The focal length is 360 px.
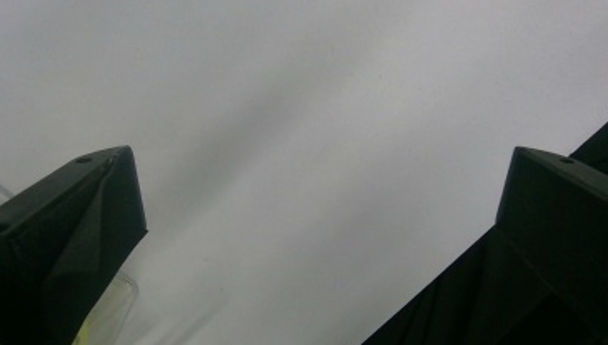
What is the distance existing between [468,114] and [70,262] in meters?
0.20

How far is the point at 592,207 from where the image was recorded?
65 millimetres

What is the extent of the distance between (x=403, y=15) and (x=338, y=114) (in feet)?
0.20

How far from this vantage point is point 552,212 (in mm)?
73

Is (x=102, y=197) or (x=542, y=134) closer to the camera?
(x=102, y=197)

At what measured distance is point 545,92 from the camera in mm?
212

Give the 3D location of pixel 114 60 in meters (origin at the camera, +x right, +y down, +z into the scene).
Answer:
(-0.088, -0.052, 0.169)

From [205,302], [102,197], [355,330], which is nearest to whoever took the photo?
[102,197]

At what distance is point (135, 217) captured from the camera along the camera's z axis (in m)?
0.08

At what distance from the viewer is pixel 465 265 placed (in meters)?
0.27

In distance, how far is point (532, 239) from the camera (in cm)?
7.9

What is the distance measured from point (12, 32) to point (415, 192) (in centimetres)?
21.3

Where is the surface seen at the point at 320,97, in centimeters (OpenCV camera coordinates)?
(0.9, -3.9, 19.0)

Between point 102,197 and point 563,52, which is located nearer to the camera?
point 102,197

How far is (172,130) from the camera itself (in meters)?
0.18

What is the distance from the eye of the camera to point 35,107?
16.7 cm

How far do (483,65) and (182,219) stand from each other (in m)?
0.18

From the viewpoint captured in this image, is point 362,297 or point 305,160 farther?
point 362,297

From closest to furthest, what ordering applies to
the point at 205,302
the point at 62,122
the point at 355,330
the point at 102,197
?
the point at 102,197 → the point at 62,122 → the point at 205,302 → the point at 355,330

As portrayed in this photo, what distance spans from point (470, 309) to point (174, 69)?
0.27 m

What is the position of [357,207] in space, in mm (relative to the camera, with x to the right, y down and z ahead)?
(31, 20, 208)

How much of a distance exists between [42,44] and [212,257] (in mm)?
129

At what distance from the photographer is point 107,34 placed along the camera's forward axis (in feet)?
0.55
